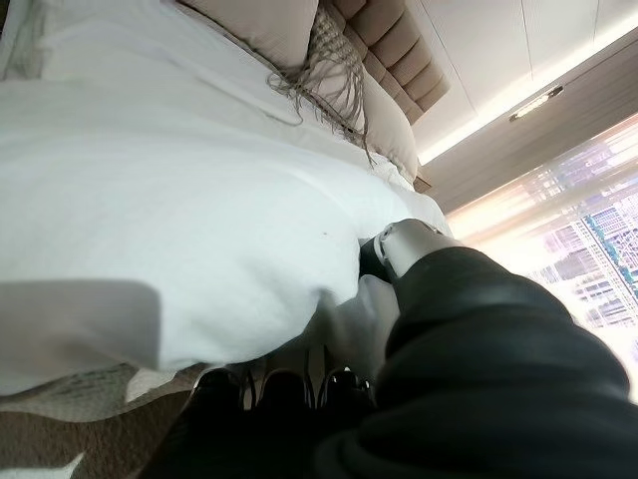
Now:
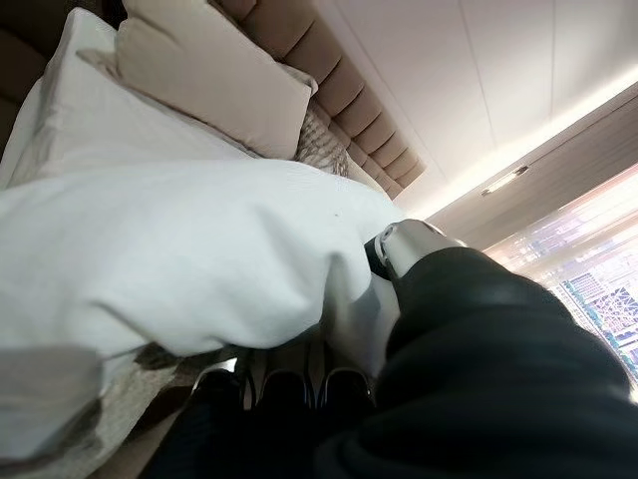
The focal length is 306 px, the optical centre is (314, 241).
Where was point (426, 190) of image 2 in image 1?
[448, 116]
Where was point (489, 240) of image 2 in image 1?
[512, 174]
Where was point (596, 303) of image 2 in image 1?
[616, 239]
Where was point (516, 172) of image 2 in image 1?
[550, 93]
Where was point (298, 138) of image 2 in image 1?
[308, 41]
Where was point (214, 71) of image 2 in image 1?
out of view
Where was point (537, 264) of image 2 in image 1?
[560, 199]
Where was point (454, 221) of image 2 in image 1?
[478, 150]
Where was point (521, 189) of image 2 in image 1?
[553, 114]
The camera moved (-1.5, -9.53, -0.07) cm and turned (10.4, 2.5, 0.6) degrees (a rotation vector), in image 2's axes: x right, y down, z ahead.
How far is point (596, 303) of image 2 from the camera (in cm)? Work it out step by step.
In image 1: (616, 239)
Lens distortion: small
Without the rotation = (616, 239) rotated by (-10.4, -2.5, -0.6) degrees = (595, 291)
Shift in y = 291 - 303 = -12 px
Pixels from centre = 291 - 241 = 50 px
Depth = (focal length · move down - pixels from centre · move ahead) / shift = (306 · (-9.53) - 50 · (-0.07)) / (-12) = (-2916.18 - (-3.5)) / (-12) = -2912.68 / (-12) = 242.7 cm
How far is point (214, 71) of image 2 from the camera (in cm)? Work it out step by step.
In image 1: out of view, so can't triangulate
Depth by eye ≈ 85.9 cm
